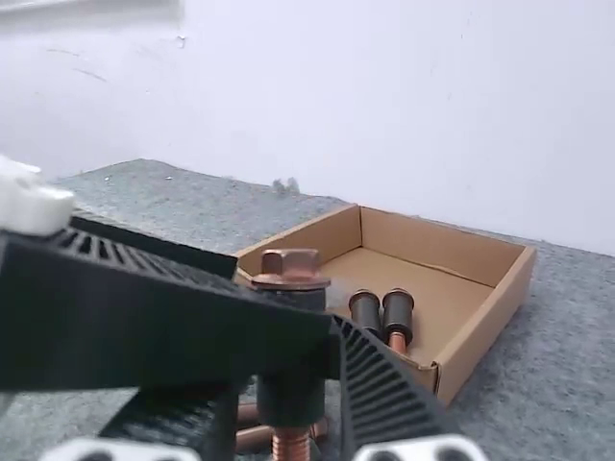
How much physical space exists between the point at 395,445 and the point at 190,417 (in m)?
0.04

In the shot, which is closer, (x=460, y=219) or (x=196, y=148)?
(x=460, y=219)

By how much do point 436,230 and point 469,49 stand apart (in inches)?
6.68

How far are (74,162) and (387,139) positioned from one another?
2.003 feet

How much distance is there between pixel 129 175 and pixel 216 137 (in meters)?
0.13

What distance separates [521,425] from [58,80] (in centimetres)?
81.4

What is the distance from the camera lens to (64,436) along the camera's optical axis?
197 mm

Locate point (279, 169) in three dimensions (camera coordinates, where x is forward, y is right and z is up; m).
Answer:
(0.534, -0.047, 0.076)

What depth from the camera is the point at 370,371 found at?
3.79 inches

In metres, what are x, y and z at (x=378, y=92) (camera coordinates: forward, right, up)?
(0.434, 0.061, 0.139)

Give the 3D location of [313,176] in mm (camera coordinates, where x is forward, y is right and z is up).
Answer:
(510, -4, 65)

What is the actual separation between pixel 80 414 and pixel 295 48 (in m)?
0.40

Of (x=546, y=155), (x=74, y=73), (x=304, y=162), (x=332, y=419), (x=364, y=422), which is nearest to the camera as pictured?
(x=364, y=422)

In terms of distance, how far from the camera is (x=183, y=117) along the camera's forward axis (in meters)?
0.59

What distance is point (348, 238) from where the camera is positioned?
363mm

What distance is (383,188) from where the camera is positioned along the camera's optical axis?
467 millimetres

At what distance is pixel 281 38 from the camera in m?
0.47

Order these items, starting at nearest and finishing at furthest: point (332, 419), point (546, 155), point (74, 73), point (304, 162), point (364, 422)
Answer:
1. point (364, 422)
2. point (332, 419)
3. point (546, 155)
4. point (304, 162)
5. point (74, 73)

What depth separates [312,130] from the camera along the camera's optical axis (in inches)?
19.28

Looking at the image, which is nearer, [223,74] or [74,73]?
[223,74]

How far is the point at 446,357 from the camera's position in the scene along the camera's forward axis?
191 mm

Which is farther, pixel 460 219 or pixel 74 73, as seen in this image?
pixel 74 73

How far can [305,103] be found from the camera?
0.48m
